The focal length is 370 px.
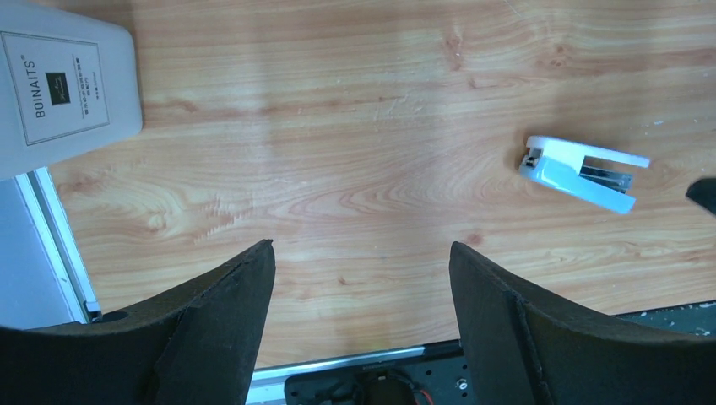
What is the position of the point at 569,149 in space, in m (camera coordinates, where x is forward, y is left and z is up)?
(0.296, -0.168, 0.046)

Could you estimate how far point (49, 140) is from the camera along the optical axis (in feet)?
0.569

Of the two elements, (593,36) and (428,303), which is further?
(428,303)

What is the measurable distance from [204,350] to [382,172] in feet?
0.804

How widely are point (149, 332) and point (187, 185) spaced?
260 millimetres

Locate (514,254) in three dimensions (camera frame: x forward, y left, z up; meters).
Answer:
(0.360, -0.149, -0.048)

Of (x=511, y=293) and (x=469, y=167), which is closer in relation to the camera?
(x=511, y=293)

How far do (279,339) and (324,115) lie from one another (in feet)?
0.725

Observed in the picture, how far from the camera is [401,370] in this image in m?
0.377

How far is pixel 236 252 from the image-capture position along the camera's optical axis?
32.2cm

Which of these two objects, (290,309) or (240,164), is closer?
(240,164)

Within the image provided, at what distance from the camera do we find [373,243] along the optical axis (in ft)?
1.104

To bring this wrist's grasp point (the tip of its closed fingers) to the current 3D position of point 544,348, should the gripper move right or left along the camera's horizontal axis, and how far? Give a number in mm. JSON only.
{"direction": "right", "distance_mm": 37}

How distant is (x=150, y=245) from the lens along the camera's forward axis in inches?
12.20

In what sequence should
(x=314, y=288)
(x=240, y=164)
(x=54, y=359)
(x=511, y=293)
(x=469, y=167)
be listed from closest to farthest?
1. (x=54, y=359)
2. (x=511, y=293)
3. (x=240, y=164)
4. (x=469, y=167)
5. (x=314, y=288)

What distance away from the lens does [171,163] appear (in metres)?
0.289

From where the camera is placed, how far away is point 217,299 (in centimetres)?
9.0

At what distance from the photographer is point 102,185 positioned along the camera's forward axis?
0.944ft

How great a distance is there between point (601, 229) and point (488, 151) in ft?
0.507

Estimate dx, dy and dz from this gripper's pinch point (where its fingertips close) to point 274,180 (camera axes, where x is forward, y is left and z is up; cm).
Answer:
(15.5, 7.3, 3.8)

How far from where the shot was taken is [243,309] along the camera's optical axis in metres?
0.109

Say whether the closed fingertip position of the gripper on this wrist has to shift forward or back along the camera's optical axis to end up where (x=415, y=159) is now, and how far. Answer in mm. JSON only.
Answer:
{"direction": "forward", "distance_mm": 165}

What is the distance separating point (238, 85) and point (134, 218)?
0.141m

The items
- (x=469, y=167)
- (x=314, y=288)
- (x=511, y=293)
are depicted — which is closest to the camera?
(x=511, y=293)

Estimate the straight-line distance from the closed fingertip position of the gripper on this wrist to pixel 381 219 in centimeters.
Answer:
18.1

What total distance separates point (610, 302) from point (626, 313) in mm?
32

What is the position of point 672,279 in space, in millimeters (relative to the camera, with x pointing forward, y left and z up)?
(398, -340, -81)
